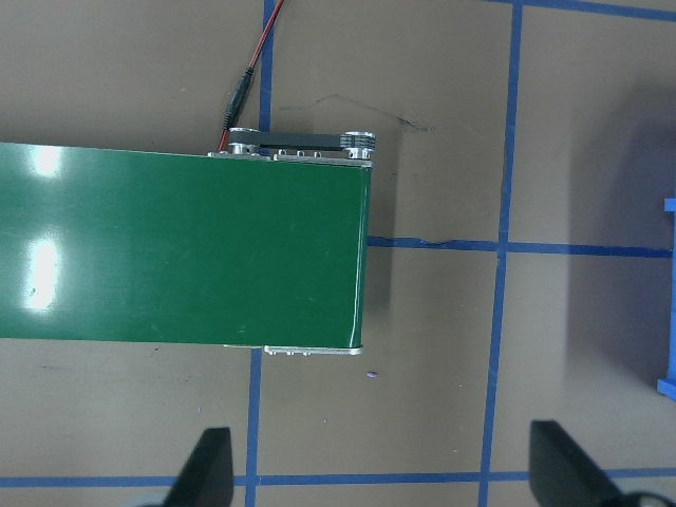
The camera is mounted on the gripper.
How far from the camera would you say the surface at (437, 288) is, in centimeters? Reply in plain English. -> Seen from the camera, the surface at (437, 288) lies at a depth of 48.4 cm.
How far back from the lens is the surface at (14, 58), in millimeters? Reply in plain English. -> Along the camera's viewing axis, the surface at (14, 58) is 423 mm out.
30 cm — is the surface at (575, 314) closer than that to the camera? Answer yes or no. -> No
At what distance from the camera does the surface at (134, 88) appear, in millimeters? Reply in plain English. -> The surface at (134, 88) is at a depth of 436 mm.
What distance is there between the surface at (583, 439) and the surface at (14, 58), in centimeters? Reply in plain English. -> The Euclidean distance from the surface at (583, 439) to the surface at (14, 58) measures 66.2 cm.
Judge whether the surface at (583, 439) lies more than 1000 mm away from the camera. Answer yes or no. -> No
